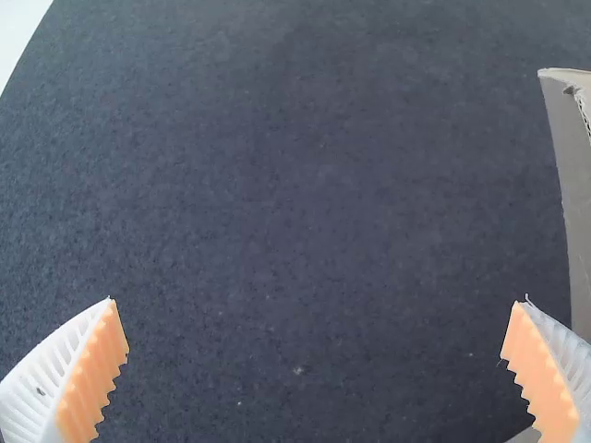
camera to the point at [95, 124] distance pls Close to 14.9 inches.
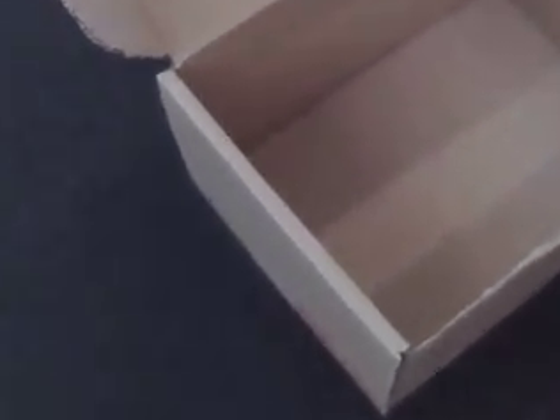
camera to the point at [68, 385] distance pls Close to 14.7 inches.
